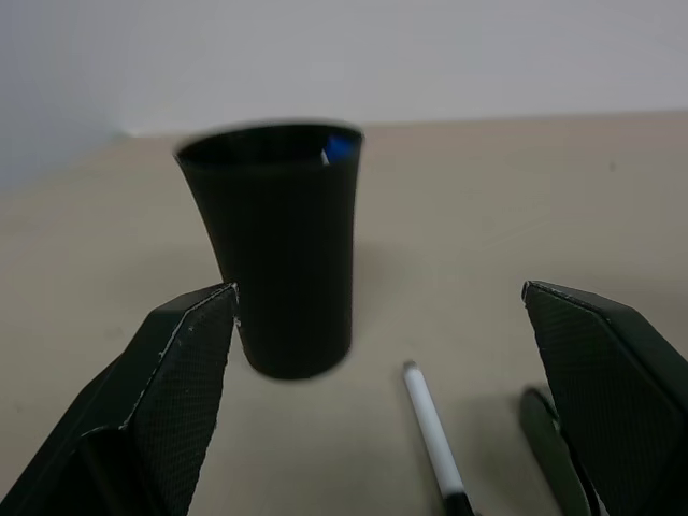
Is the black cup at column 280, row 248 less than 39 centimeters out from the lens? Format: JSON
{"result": true}

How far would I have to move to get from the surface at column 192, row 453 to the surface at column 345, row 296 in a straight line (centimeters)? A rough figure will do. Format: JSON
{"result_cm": 17}

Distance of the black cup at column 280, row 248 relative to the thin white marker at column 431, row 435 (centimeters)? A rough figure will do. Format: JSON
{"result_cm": 11}

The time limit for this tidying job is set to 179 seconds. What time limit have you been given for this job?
The time limit for this job is 179 seconds.

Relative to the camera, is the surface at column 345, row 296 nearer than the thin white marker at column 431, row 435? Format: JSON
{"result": false}

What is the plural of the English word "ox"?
Oxen

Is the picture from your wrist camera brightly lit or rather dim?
Rather dim

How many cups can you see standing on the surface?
One

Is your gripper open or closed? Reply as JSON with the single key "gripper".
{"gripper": "open"}

